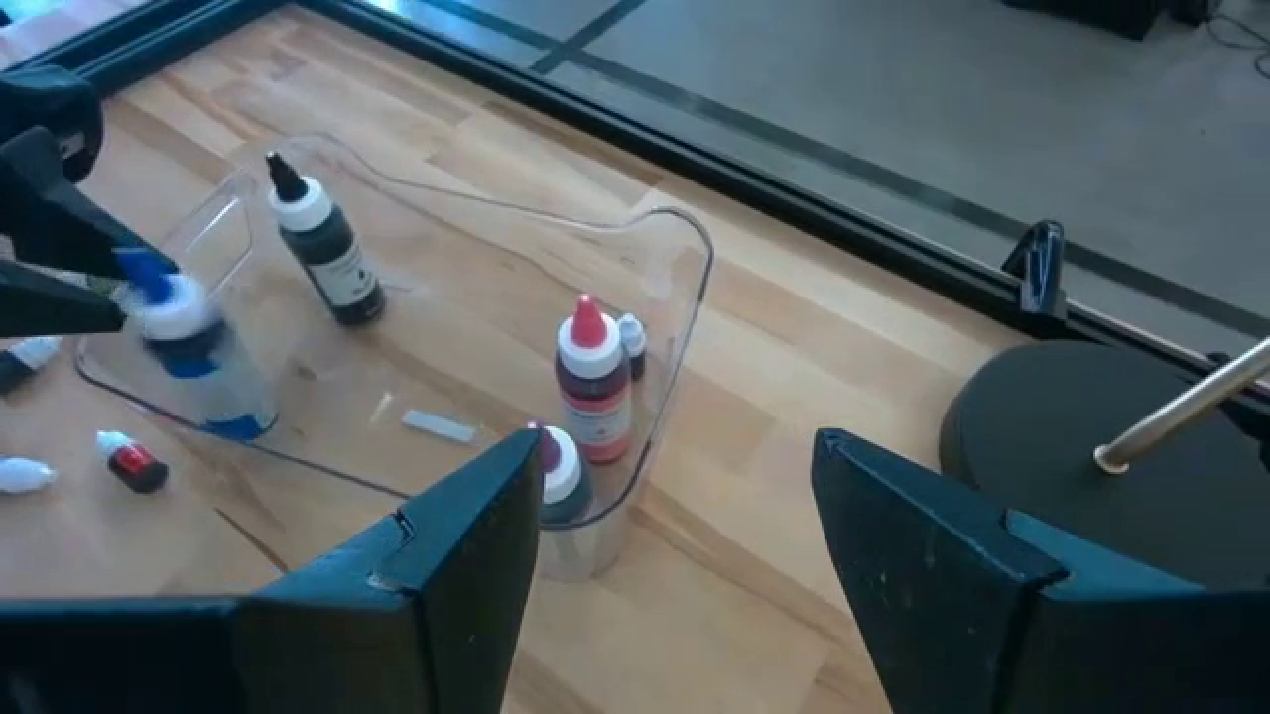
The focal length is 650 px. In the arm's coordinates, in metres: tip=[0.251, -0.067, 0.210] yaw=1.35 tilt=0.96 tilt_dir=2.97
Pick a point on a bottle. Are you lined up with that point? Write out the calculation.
Bottle: at (314, 229)
Going straight down, the gripper lands at: (689, 675)
Offset right in the picture ≈ -0.193 m
Offset up in the picture ≈ 0.206 m
Picture right, in the arm's axes = (cos(yaw), sin(yaw)) = (cos(1.35), sin(1.35)) = (0.219, 0.976)
Picture up, in the arm's axes = (-sin(yaw), cos(yaw)) = (-0.976, 0.219)
Move = offset right × picture right + offset up × picture up = -0.193 × (0.219, 0.976) + 0.206 × (-0.976, 0.219) = (-0.243, -0.143) m
Target = tip + move = (0.251, -0.067) + (-0.243, -0.143) = (0.008, -0.210) m
Distance to move = √((-0.243)² + (-0.143)²) = 0.282 m
Lined up (within 0.02 m)? 0.282 ≥ 0.02, so no
